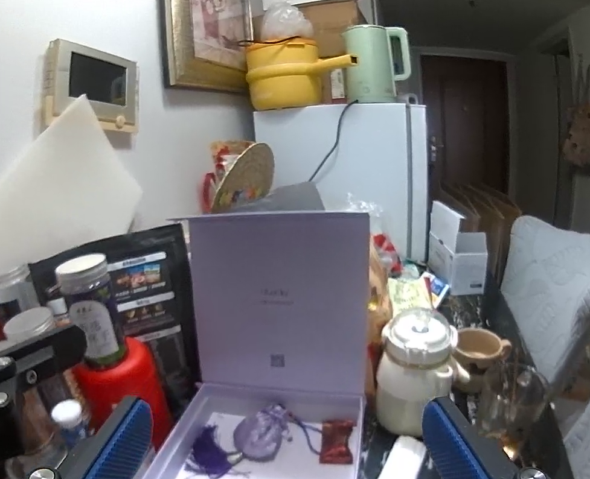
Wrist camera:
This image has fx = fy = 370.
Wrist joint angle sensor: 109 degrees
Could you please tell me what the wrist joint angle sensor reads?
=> 109 degrees
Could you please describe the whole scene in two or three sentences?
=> An open lavender box sits on a cluttered dark tabletop, holding a purple pouch, a purple tassel and a small red packet. Around it are jars, a black bag, a lidded pot, a mug and a clear glass. Behind the table are a white fridge with items on top, a framed picture and a dark door.
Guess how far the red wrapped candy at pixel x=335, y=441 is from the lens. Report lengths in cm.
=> 41.8
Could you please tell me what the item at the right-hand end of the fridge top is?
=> A pale green kettle
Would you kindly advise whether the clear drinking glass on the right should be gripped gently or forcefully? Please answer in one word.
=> Gently
